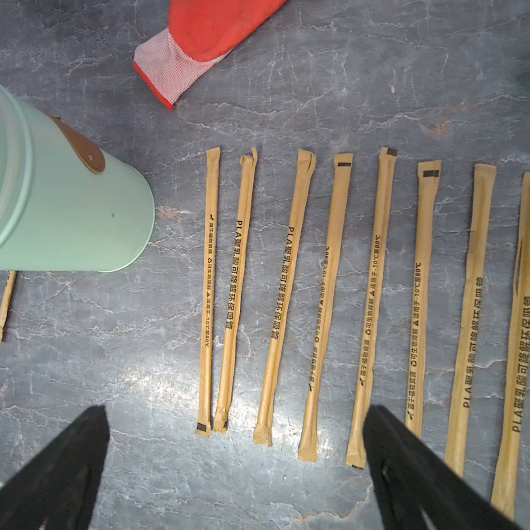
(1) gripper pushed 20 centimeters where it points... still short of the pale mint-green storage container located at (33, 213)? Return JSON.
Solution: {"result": false}
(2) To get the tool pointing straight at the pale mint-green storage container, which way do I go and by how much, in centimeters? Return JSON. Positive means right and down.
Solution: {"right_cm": -11, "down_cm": -3}
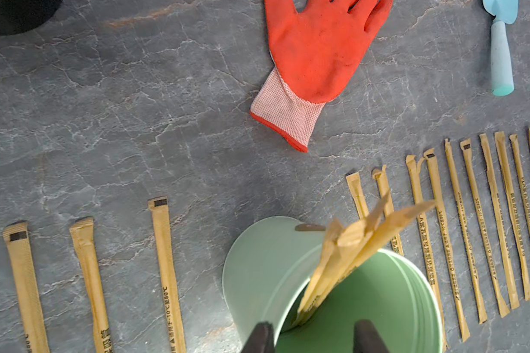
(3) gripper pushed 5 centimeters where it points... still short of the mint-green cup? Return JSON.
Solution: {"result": true}
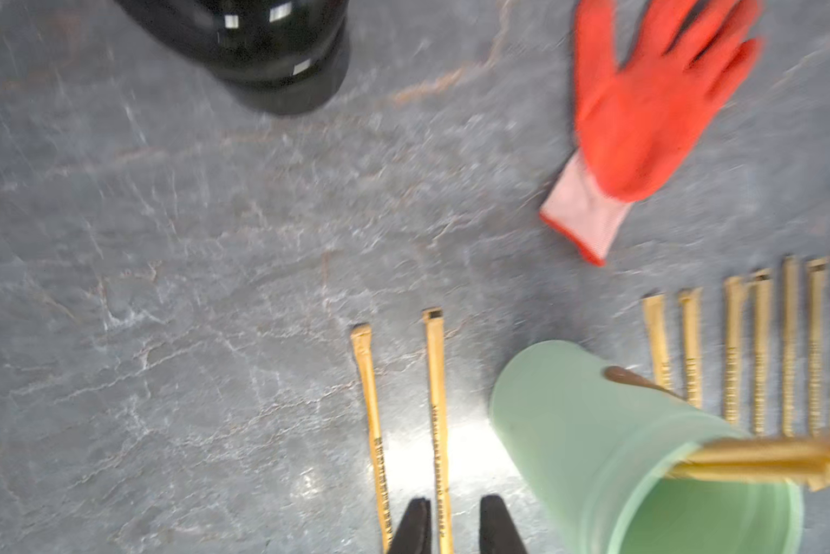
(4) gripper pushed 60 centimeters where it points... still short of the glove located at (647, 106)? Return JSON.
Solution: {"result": false}
